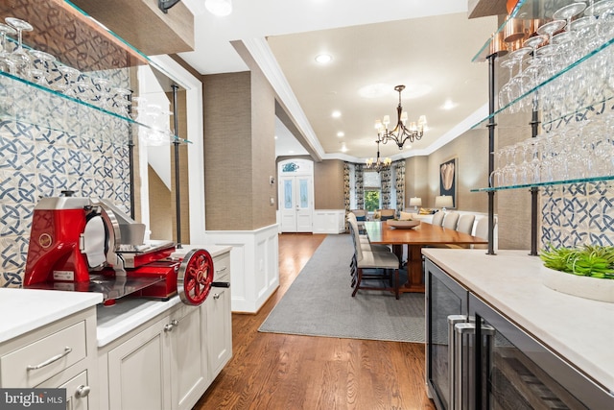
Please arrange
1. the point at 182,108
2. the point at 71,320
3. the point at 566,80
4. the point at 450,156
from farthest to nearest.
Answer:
1. the point at 450,156
2. the point at 182,108
3. the point at 566,80
4. the point at 71,320

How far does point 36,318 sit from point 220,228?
2226 mm

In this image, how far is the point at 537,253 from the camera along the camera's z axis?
139 cm

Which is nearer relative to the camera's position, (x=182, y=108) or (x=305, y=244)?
(x=182, y=108)

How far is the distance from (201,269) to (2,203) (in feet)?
2.67

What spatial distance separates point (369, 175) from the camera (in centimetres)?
1046

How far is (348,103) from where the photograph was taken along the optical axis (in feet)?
15.4

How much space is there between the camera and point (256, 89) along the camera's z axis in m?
2.96

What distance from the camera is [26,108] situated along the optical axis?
1.05 meters

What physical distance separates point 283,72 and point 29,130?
113 inches

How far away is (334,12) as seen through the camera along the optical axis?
192cm

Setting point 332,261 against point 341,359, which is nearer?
point 341,359

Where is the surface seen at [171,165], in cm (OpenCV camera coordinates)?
(-145, -42, 291)

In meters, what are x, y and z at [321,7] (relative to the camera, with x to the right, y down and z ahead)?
(0.10, -1.36, 1.88)

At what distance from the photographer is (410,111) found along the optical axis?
17.3 feet

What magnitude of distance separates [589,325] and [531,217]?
39.9 inches

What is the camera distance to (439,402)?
1421 millimetres

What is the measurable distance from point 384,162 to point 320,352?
19.3ft

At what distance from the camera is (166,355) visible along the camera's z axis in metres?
1.21

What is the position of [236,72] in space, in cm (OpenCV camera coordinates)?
(-72, -136, 280)

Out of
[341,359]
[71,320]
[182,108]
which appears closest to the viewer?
[71,320]

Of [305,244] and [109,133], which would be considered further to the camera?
[305,244]

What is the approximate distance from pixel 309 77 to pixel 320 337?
10.3ft
